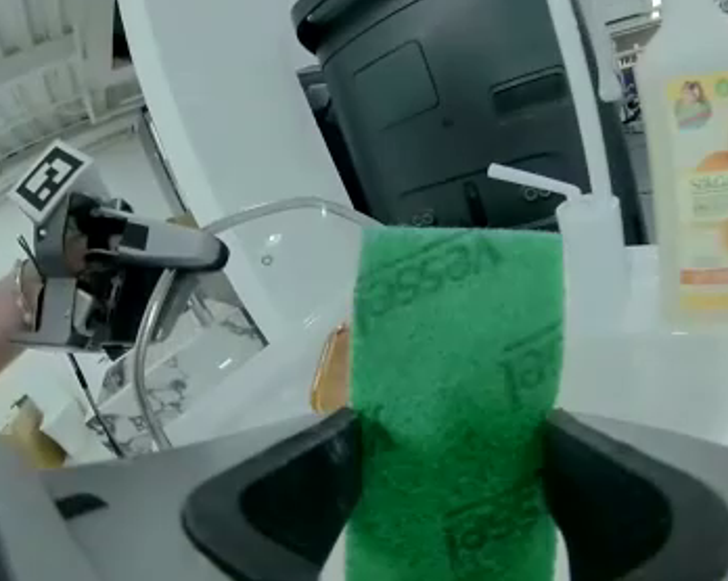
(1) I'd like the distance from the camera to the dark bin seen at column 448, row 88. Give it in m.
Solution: 0.447 metres.
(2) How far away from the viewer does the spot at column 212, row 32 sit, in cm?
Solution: 45.2 centimetres.
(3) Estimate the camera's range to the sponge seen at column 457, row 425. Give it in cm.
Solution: 10.4 centimetres.
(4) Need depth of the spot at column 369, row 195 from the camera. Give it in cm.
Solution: 69.2 centimetres.
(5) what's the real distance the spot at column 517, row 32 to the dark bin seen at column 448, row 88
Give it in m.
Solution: 0.145 metres.
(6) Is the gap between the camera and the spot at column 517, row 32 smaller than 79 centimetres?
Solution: Yes.
